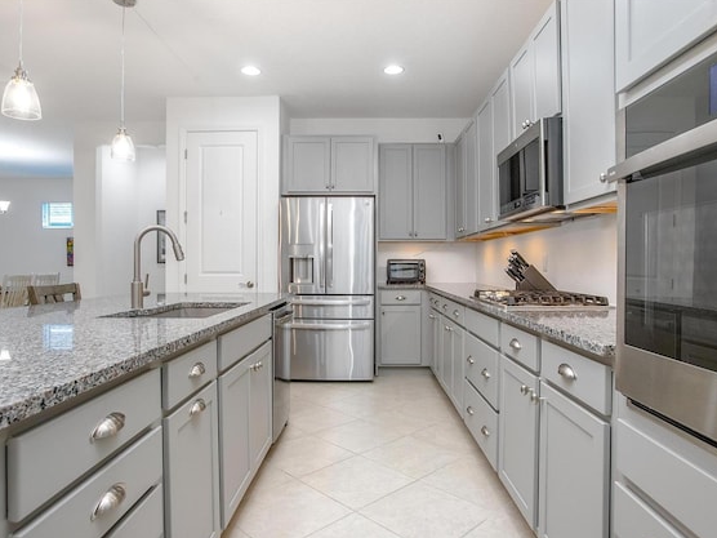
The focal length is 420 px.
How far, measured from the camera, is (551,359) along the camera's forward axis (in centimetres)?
143

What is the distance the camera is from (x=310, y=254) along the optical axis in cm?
403

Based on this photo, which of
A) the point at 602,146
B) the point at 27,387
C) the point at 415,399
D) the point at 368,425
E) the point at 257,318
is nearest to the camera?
the point at 27,387

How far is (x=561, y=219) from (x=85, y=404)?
2599 millimetres

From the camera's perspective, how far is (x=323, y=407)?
10.9 feet

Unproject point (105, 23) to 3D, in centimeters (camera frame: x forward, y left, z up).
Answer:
(284, 169, 163)

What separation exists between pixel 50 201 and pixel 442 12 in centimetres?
850

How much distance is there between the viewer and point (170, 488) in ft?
3.79

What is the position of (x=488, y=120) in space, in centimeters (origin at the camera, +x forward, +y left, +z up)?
(323, -99, 114)

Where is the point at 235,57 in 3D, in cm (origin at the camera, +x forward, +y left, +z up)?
(329, 95, 164)

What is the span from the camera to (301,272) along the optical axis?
13.3 feet

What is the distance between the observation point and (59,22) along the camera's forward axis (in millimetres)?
2823

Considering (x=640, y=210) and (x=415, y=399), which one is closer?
(x=640, y=210)

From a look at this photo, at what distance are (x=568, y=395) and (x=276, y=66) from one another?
3.22 meters

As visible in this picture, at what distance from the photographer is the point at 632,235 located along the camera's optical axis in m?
0.98

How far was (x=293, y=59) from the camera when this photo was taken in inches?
130

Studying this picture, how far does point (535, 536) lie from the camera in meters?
1.70

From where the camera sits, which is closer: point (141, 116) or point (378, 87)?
point (378, 87)

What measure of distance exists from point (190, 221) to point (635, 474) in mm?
4021

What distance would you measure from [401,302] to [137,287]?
276 centimetres

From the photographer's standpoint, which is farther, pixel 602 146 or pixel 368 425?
pixel 368 425

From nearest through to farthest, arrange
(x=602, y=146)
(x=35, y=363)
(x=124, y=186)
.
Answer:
(x=35, y=363) → (x=602, y=146) → (x=124, y=186)

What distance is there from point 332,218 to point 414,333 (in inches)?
56.3
